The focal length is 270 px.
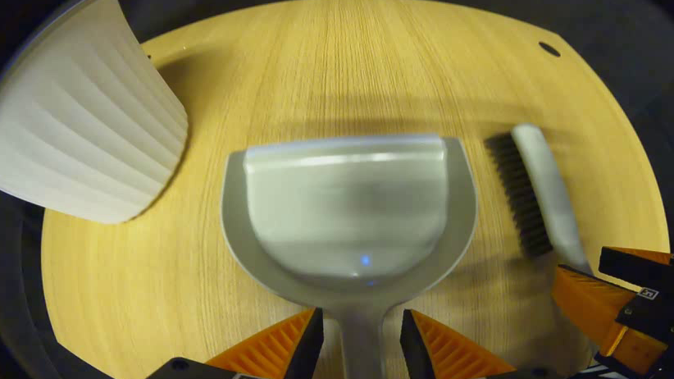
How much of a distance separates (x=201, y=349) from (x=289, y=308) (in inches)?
3.66

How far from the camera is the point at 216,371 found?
0.207 ft

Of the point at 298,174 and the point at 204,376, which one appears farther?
the point at 298,174

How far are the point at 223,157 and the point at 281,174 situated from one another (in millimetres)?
66

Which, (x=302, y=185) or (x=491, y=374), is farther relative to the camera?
(x=302, y=185)

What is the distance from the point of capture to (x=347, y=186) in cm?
16.6

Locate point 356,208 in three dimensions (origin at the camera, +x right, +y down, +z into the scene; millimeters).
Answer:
(12, 14, 163)

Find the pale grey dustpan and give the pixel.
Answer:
(347, 216)

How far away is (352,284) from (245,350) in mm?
78

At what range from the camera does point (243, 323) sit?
0.15 meters

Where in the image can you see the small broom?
(544,187)

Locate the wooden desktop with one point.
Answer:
(360,60)

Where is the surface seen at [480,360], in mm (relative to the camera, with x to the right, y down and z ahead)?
(56, 76, 71)

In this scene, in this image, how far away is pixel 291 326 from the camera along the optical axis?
0.356 feet

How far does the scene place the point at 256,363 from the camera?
78mm

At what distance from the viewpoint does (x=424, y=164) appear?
16.3 cm

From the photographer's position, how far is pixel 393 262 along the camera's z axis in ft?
0.49

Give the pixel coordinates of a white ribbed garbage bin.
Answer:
(81, 134)

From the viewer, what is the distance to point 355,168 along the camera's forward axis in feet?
0.55

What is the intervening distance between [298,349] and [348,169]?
0.398ft

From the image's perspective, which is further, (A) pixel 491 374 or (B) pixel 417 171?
(B) pixel 417 171
